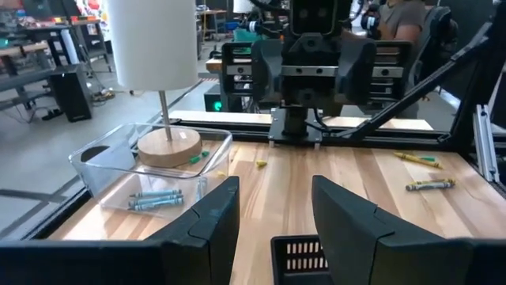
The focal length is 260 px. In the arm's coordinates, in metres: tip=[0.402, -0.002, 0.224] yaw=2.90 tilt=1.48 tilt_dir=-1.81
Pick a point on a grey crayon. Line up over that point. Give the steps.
Grey crayon: at (168, 192)
Where the gripper would land: below the image
Offset right in the image ≈ -0.149 m
Offset up in the image ≈ 0.234 m
Image right, in the arm's axes = (cos(yaw), sin(yaw)) = (cos(2.90), sin(2.90)) = (-0.971, 0.239)
Image up, in the arm's axes = (-sin(yaw), cos(yaw)) = (-0.239, -0.971)
Move = offset right × image right + offset up × image up = -0.149 × (-0.971, 0.239) + 0.234 × (-0.239, -0.971) = (0.089, -0.263) m
Target = tip + move = (0.402, -0.002) + (0.089, -0.263) = (0.491, -0.265) m
Length of the move = √(0.089² + (-0.263)²) = 0.278 m
Lined up before moving (within 0.02 m)? 0.278 ≥ 0.02, so no
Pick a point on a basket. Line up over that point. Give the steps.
Basket: at (299, 261)
Where the gripper would land: below the image
Offset right in the image ≈ 0.040 m
Offset up in the image ≈ 0.140 m
Image right, in the arm's axes = (cos(yaw), sin(yaw)) = (cos(2.90), sin(2.90)) = (-0.971, 0.239)
Image up, in the arm's axes = (-sin(yaw), cos(yaw)) = (-0.239, -0.971)
Move = offset right × image right + offset up × image up = 0.040 × (-0.971, 0.239) + 0.140 × (-0.239, -0.971) = (-0.072, -0.126) m
Target = tip + move = (0.402, -0.002) + (-0.072, -0.126) = (0.330, -0.128) m
Length of the move = √((-0.072)² + (-0.126)²) = 0.145 m
Lined up before moving (within 0.02 m)? 0.145 ≥ 0.02, so no
